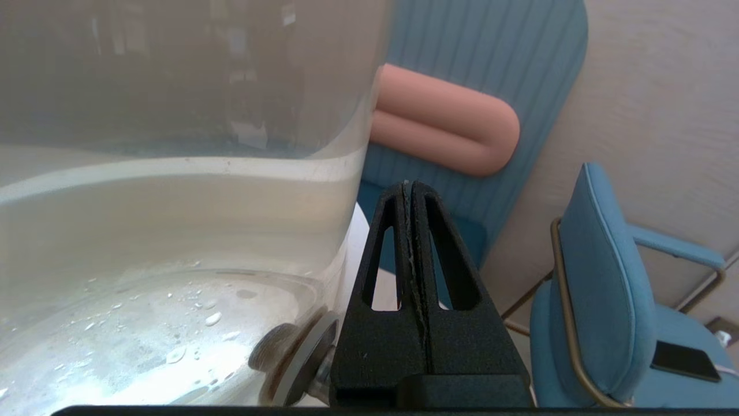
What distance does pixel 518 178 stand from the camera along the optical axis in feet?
2.876

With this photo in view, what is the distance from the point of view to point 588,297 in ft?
1.980

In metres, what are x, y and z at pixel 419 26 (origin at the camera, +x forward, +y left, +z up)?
(0.786, -0.103, 0.390)

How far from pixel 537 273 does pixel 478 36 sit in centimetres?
63.9

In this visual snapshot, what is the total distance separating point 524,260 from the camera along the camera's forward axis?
1027mm

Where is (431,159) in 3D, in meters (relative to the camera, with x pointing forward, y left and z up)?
(0.885, -0.144, 0.127)

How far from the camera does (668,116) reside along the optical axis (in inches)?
28.84

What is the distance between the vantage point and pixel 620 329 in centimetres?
51.2

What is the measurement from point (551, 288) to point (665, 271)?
12.72 inches

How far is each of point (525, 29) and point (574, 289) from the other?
0.497 metres

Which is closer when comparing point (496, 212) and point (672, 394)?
point (672, 394)

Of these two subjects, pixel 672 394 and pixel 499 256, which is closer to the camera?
pixel 672 394

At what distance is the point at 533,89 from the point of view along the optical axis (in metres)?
0.767

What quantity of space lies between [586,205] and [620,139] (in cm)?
24.2

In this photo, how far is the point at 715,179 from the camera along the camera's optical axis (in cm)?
76.1

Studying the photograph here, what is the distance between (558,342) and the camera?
0.677 meters

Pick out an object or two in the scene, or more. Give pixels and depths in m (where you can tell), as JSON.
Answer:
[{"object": "blue chair", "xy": [595, 289], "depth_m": 0.584}, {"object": "clear tank", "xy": [172, 231]}]
